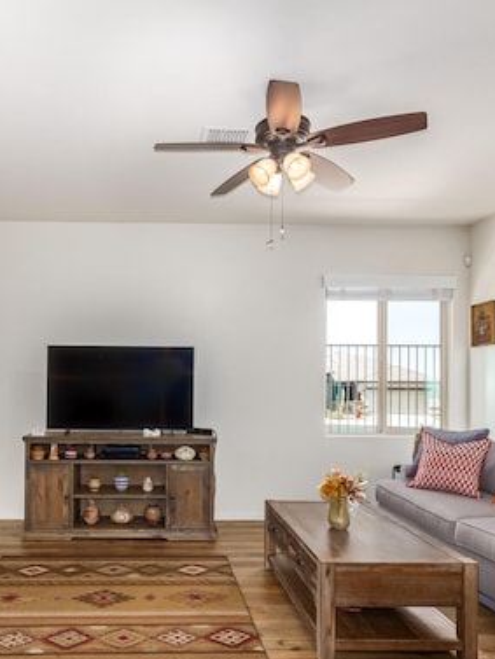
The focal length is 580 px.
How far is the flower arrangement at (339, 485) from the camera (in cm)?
304.5
